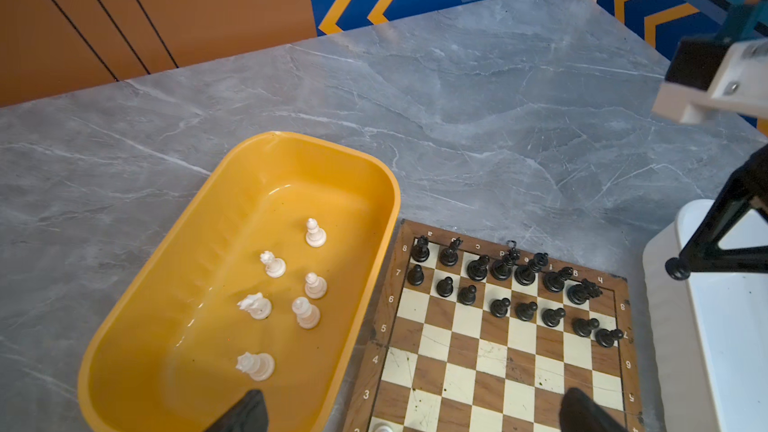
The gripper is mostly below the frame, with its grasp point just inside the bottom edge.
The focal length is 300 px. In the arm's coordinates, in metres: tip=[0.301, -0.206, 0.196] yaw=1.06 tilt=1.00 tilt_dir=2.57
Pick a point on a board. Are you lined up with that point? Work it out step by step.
Board: pixel (500, 365)
Where the gripper would land, going straight down: (391, 418)
Gap right in the picture ≈ 0.092 m
Gap up in the picture ≈ 0.037 m
Picture right, in the arm's axes = (cos(yaw), sin(yaw)) = (cos(1.06), sin(1.06)) = (0.489, 0.872)
Picture up, in the arm's axes = (-sin(yaw), cos(yaw)) = (-0.872, 0.489)
Move = gap right × picture right + gap up × picture up = 0.092 × (0.489, 0.872) + 0.037 × (-0.872, 0.489) = (0.013, 0.098) m
Target = tip + move = (0.301, -0.206) + (0.013, 0.098) = (0.314, -0.108) m
Distance to move = √(0.013² + 0.098²) = 0.099 m
Lined up (within 0.02 m)? 0.099 ≥ 0.02, so no
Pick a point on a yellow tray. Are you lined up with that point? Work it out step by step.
Yellow tray: pixel (133, 342)
Where the gripper would land, going straight down: (391, 418)
Gap right in the picture ≈ -0.190 m
Gap up in the picture ≈ 0.045 m
Picture right, in the arm's axes = (cos(yaw), sin(yaw)) = (cos(1.06), sin(1.06)) = (0.489, 0.872)
Picture up, in the arm's axes = (-sin(yaw), cos(yaw)) = (-0.872, 0.489)
Move = gap right × picture right + gap up × picture up = -0.190 × (0.489, 0.872) + 0.045 × (-0.872, 0.489) = (-0.132, -0.144) m
Target = tip + move = (0.301, -0.206) + (-0.132, -0.144) = (0.169, -0.350) m
Distance to move = √((-0.132)² + (-0.144)²) = 0.195 m
Lined up (within 0.02 m)? 0.195 ≥ 0.02, so no
